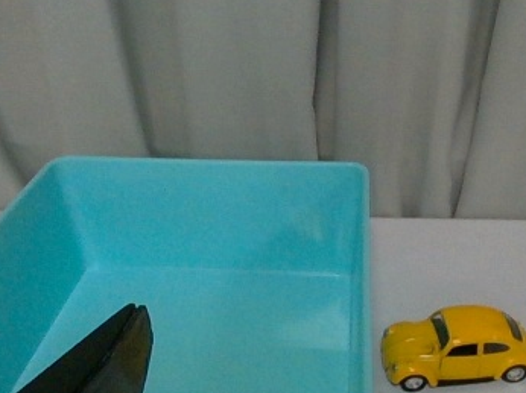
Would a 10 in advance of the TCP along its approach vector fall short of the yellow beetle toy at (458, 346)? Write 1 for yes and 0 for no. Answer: 0
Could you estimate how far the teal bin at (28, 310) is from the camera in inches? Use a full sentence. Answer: The range from the camera to the teal bin at (28, 310) is 16.4 in.
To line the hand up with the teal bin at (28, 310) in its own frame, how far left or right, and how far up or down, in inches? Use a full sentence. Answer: It's 8.5 in to the left and 8.5 in down in the gripper's frame.
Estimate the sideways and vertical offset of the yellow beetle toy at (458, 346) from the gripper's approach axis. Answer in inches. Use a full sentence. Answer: It's 2.9 in to the right and 8.5 in down in the gripper's frame.
